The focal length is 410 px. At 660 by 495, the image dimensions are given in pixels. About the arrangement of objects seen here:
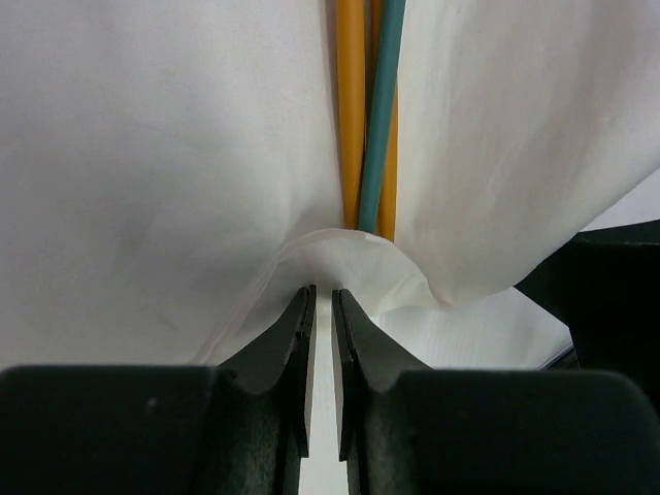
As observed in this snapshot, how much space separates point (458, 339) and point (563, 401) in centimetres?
22.9

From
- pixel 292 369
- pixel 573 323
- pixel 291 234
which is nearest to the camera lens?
pixel 292 369

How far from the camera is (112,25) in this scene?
8.6 centimetres

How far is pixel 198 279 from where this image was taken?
124 millimetres

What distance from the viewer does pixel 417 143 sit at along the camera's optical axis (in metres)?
0.15

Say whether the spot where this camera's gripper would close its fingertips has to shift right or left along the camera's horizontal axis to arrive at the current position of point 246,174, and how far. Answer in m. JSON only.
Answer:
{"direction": "left", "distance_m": 0.021}

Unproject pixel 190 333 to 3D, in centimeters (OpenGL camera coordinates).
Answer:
(-4.6, -2.7, -13.1)

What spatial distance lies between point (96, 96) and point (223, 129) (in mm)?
31

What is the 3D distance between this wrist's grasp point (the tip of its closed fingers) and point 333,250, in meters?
0.02

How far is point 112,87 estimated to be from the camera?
0.296 feet

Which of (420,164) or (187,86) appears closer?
(187,86)

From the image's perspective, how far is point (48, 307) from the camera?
0.10 metres

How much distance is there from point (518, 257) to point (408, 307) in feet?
0.19

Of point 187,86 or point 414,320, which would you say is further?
point 414,320

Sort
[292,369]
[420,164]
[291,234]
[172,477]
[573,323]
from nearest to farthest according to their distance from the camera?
[172,477] < [292,369] < [291,234] < [420,164] < [573,323]

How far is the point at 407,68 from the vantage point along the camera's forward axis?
13.6cm

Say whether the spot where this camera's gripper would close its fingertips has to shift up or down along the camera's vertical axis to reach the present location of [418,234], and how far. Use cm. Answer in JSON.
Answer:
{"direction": "up", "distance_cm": 2.5}

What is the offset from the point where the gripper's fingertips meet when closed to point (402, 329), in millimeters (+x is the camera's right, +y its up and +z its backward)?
(40, -22, -56)

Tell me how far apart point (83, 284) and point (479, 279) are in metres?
0.15

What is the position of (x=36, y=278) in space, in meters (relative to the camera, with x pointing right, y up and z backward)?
(-0.072, -0.007, -0.097)

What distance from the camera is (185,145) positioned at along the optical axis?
0.345 ft

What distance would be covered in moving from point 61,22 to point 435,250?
145 millimetres

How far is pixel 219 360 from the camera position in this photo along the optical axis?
142 millimetres

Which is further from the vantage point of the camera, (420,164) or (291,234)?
(420,164)

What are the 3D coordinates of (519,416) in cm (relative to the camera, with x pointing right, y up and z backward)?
(1.5, -1.3, -3.2)

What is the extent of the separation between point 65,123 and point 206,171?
34mm

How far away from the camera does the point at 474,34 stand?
5.80 inches
